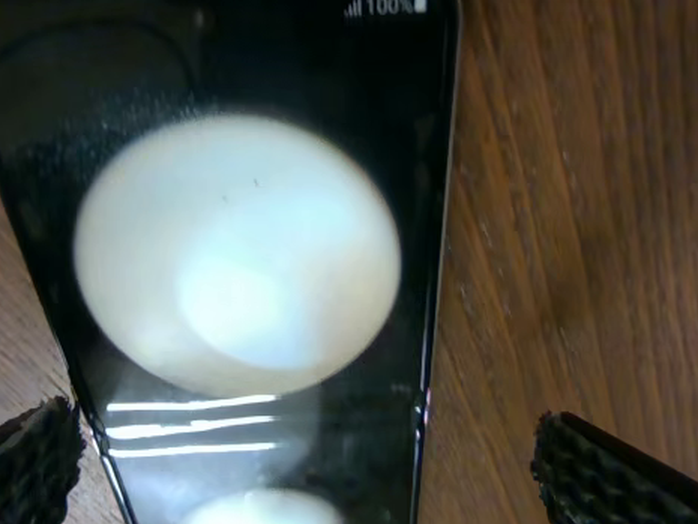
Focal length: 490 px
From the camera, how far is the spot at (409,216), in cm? approximately 9 cm
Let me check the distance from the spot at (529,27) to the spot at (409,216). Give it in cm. approximately 4 cm
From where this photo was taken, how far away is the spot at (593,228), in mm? approximately 102 mm
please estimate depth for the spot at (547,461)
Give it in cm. approximately 10 cm
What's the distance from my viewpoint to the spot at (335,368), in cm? approximately 10 cm
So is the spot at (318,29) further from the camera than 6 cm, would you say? yes
